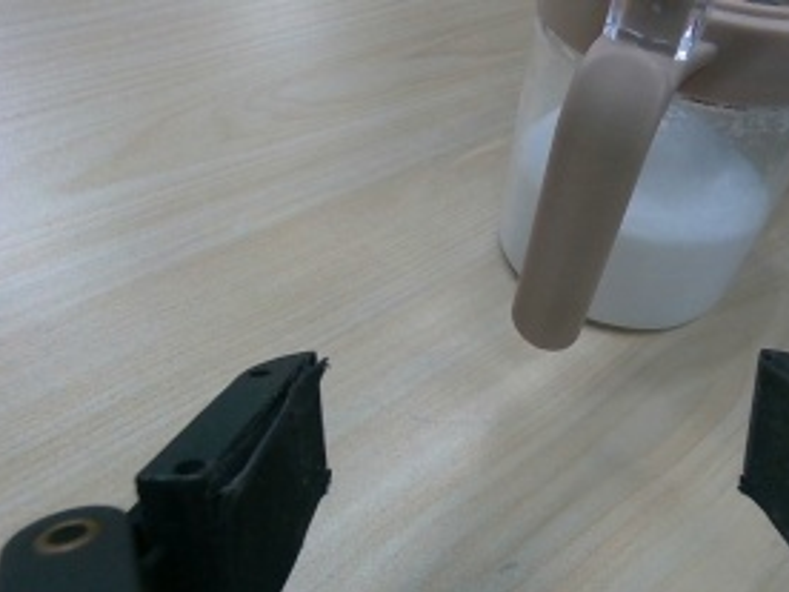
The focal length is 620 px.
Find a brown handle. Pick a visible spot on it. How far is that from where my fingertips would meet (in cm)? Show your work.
Where the fingertips would meet: at (542, 384), depth ≈ 11.4 cm
Brown handle: at (581, 184), depth ≈ 12.4 cm
Ahead = object depth - fingertip depth = 12.4 - 11.4 = 1.0 cm
Right of the fingertips ≈ 0.9 cm
Down from the fingertips ≈ -3.9 cm
Total distance = √(ahead² + right² + down²) = √(1.0² + 0.9² + (-3.9)²) = 4.1 cm
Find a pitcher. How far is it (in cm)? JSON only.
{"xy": [656, 215], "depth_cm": 16.0}
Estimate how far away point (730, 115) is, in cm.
13.8
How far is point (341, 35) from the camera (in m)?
0.295
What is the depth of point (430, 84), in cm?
27.5
